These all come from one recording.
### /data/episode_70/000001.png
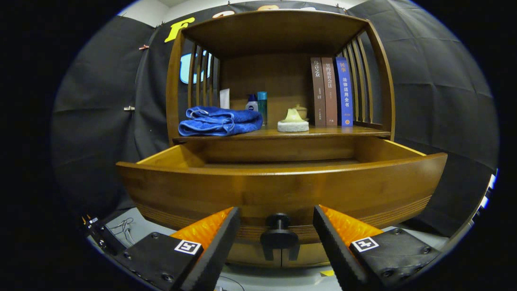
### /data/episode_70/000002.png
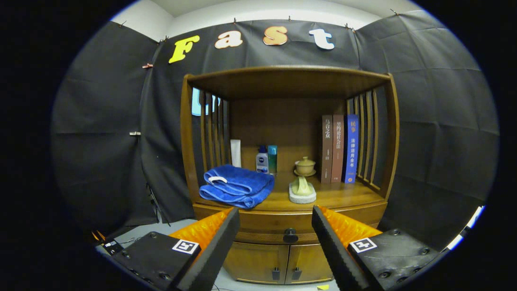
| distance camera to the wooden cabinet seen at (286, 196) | 16.6 inches |
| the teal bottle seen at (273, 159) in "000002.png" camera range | 24.9 inches |
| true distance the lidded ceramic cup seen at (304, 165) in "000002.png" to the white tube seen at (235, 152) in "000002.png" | 11.5 inches |
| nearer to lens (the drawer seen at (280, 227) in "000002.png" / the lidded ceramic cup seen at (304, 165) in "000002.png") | The drawer |
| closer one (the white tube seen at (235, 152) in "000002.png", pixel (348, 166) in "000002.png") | Pixel (348, 166) in "000002.png" |
